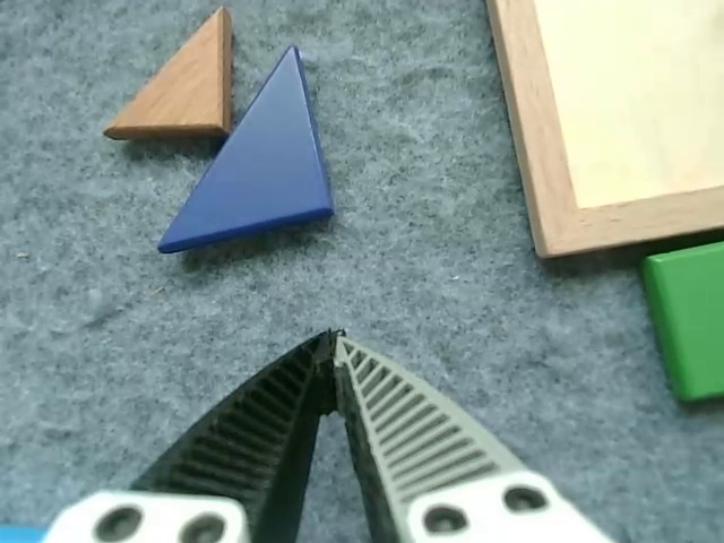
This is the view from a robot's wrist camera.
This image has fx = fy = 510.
the dark blue triangle at (x=260, y=171) depth from viewpoint:
133 millimeters
depth to pixel (x=35, y=240):
149 millimeters
pixel (x=660, y=447) vs pixel (x=54, y=28) nearer:
pixel (x=660, y=447)
